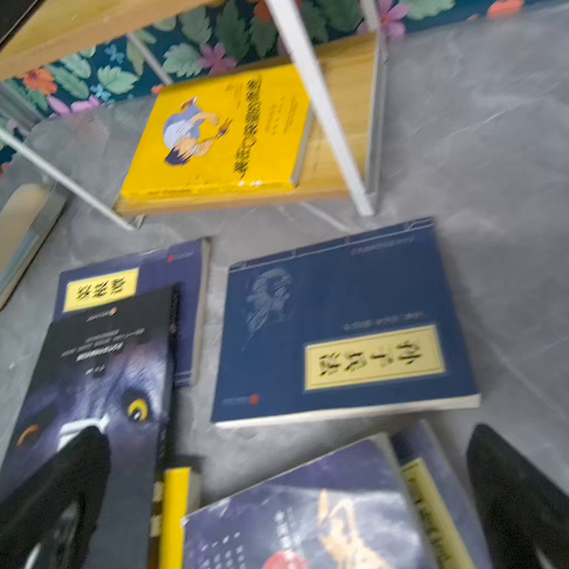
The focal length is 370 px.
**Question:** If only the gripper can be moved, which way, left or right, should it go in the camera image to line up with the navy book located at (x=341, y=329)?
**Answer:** Right

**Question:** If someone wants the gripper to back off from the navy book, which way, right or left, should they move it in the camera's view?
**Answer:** Left

